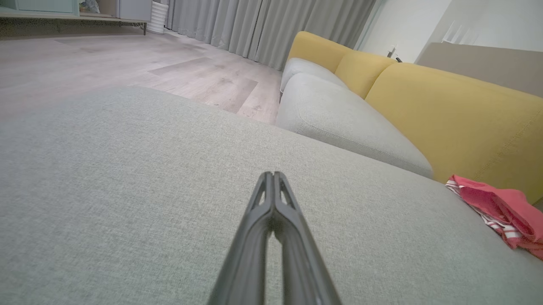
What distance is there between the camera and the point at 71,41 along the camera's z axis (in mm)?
1464

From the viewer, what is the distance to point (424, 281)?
0.677 ft

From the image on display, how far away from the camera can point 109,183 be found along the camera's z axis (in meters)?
0.18

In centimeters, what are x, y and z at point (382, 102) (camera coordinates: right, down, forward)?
(72.2, -38.2, 132.6)

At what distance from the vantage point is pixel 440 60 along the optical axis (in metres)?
1.36

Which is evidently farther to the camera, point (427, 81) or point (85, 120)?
point (427, 81)

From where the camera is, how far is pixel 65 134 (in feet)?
0.72

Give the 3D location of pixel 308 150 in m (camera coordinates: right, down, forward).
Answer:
(0.067, -0.020, 0.375)

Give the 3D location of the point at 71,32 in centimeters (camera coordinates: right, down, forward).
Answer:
(-167.0, -108.6, 162.8)

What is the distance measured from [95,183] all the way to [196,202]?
8.9cm

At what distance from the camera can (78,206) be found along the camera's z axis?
15.7 cm

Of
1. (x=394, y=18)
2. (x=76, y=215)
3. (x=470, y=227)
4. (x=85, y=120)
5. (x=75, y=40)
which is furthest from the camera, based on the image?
(x=394, y=18)

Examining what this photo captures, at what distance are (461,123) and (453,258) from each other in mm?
728

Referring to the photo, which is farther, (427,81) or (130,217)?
(427,81)

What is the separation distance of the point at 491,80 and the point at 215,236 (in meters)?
1.47

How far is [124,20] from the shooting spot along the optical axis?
195.8 cm

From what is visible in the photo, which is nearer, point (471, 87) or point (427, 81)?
point (471, 87)

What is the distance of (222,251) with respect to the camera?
0.17 m

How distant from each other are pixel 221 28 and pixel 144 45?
158.8cm

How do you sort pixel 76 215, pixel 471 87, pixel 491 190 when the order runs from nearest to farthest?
pixel 76 215 < pixel 491 190 < pixel 471 87

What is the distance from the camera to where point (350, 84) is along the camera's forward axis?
75.42 inches

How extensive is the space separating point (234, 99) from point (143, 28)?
2023 millimetres

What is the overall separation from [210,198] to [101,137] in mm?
150
